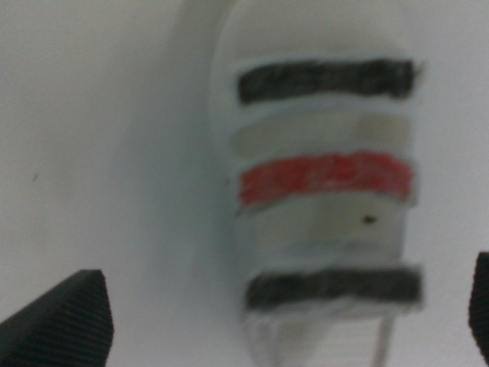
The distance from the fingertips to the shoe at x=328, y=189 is 0.034 m.
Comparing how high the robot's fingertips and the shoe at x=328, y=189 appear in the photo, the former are lower.
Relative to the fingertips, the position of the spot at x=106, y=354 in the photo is lower.
